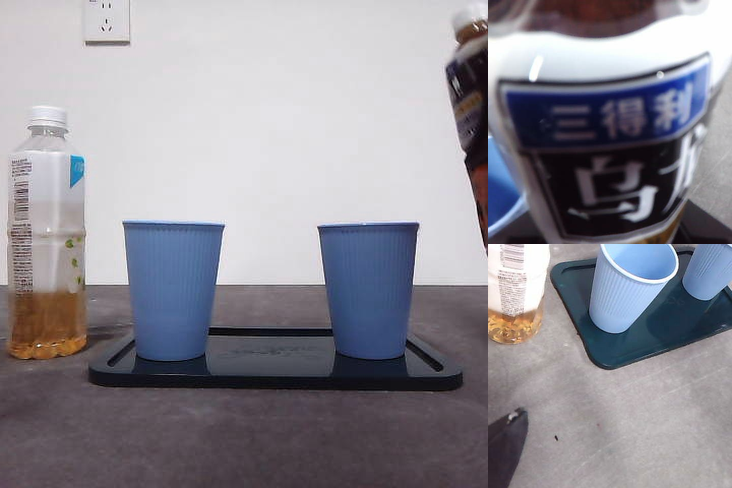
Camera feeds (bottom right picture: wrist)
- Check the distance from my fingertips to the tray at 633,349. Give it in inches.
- 9.7 in
